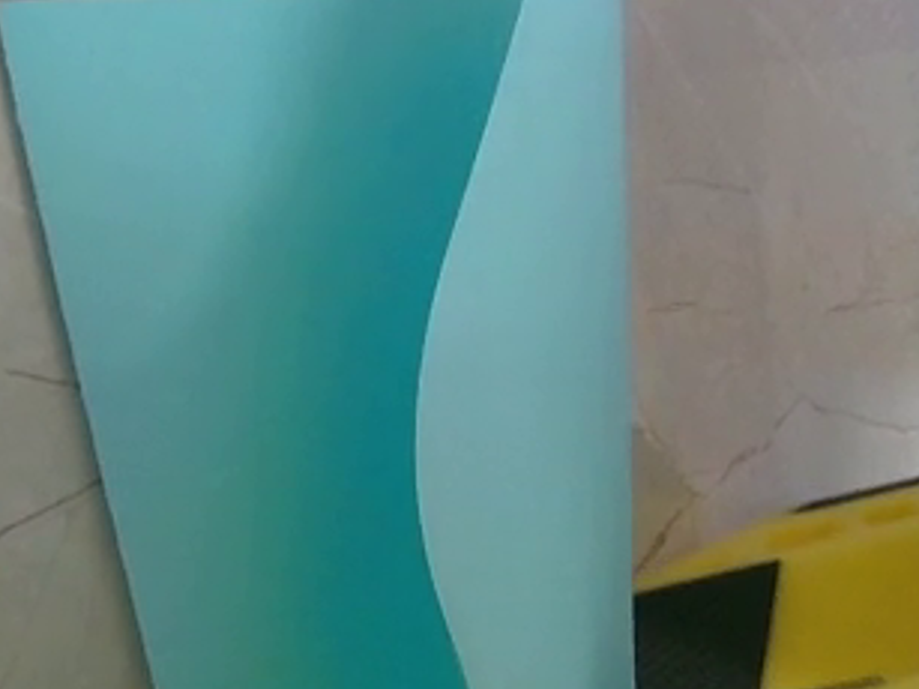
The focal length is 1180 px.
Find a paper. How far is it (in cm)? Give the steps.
Location: (330, 208)
Endpoints: (81, 384), (622, 266)
Apparent size = √((622 - 81)² + (384 - 266)²) = 554 px
Real size ≈ 4.8 cm
Distance = focal length · real size / apparent size = 1180 · 4.8 / 554 = 10.2 cm
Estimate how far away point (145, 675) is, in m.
0.098
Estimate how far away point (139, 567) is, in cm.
9.7
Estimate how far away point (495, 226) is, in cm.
9.6
